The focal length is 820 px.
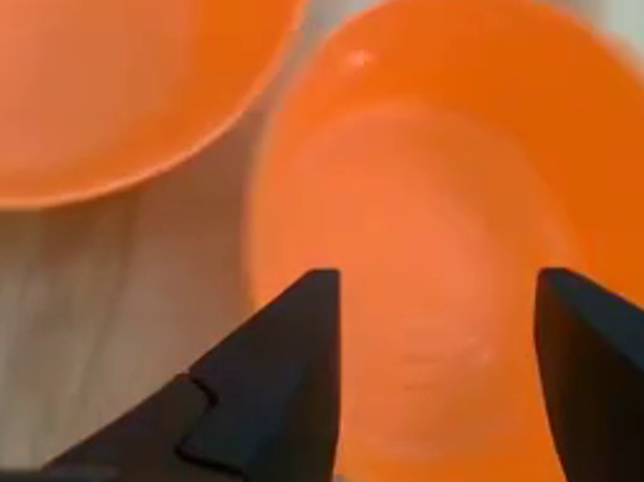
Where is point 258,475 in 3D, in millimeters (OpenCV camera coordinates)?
(-5, 18, 64)

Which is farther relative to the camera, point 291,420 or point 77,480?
point 291,420

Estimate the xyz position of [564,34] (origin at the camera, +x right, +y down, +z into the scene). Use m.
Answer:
(0.058, -0.049, 0.188)

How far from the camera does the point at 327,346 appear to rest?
0.290ft

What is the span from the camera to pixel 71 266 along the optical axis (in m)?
0.179

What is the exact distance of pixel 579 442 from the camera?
0.299ft

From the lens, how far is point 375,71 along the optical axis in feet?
0.625

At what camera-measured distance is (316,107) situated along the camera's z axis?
187mm

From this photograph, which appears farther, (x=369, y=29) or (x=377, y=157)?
(x=377, y=157)

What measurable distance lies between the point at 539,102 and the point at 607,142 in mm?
20

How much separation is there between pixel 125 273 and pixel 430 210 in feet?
0.257

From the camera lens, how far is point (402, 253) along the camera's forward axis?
0.678ft

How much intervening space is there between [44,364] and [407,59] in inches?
4.14

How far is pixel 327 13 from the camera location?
0.697 ft

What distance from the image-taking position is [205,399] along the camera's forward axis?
7.1 centimetres

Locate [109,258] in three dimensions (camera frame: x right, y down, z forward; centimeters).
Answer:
(-4.6, 0.3, 18.2)

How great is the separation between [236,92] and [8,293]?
2.53 inches

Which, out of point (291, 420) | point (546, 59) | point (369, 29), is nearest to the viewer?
point (291, 420)

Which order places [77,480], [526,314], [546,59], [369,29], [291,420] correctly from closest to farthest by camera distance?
[77,480]
[291,420]
[369,29]
[546,59]
[526,314]

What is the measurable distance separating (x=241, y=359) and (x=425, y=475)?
0.401 ft

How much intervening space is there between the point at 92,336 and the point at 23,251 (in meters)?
0.023

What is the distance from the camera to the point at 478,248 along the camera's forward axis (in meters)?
0.215

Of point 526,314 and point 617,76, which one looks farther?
point 526,314
